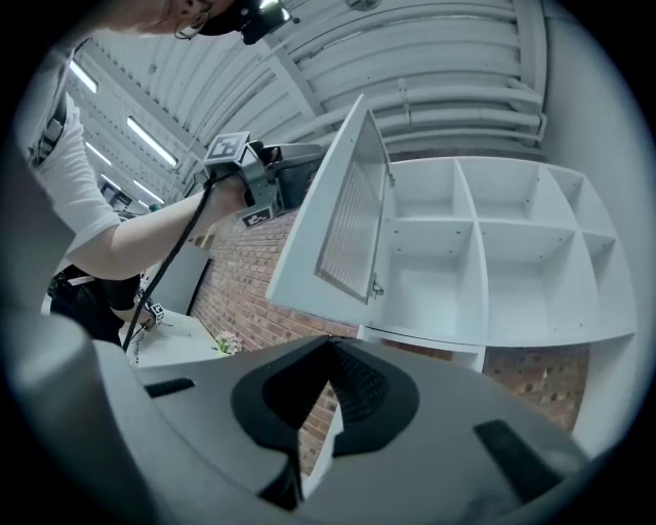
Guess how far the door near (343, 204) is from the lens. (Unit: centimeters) About 25.0 centimeters
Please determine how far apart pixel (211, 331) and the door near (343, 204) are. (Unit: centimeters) About 161.7 centimeters
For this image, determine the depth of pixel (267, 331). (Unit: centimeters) About 88.5 centimeters
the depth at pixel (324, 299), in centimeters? About 21.3 centimeters
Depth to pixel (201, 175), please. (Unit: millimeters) About 2124 millimeters
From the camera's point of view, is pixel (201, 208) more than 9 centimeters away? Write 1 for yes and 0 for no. 1
